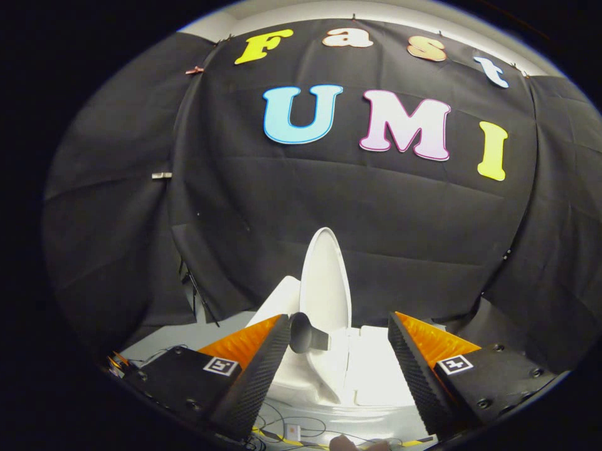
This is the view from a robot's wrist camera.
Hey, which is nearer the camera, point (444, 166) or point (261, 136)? Point (444, 166) sits closer.
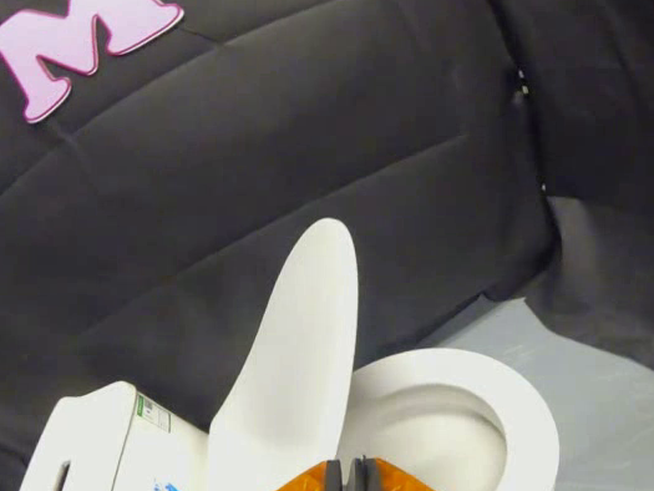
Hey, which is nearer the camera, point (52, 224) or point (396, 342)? Point (52, 224) sits closer.
